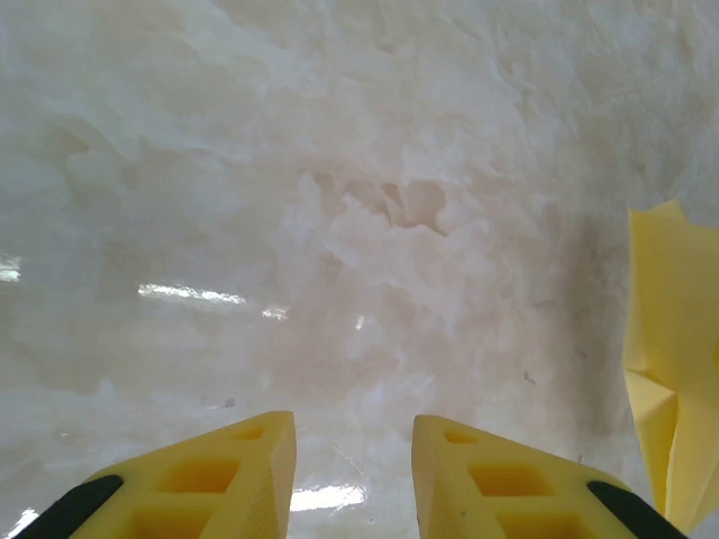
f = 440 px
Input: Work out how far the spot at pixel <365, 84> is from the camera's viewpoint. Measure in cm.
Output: 20.8 cm.
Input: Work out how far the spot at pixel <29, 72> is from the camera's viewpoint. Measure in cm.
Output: 14.3 cm.
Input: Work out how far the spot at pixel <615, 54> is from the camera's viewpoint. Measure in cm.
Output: 31.3 cm.
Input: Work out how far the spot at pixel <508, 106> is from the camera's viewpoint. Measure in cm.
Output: 25.7 cm.
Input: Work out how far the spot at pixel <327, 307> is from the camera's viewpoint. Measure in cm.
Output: 19.9 cm.
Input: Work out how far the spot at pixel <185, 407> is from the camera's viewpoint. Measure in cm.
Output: 16.8 cm.
